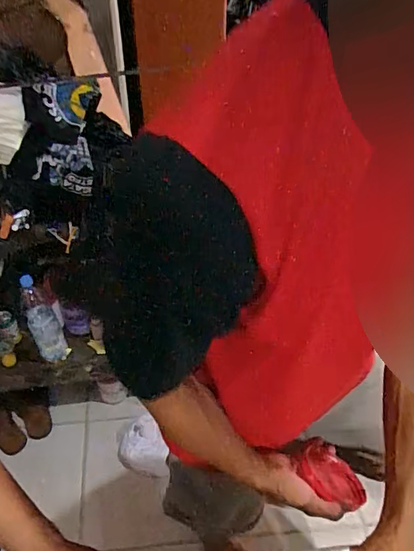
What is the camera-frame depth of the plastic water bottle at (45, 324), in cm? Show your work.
Opposite edges: (22, 275), (61, 361)
Physical size across the view: about 27.9 cm
Size in the image = sqrt((61 - 22)^2 + (361 - 275)^2) = 94 px
Focal length: about 470 px
Distance = focal length * physical size / size in the image = 470 * 27.9 / 94 = 139.5 cm
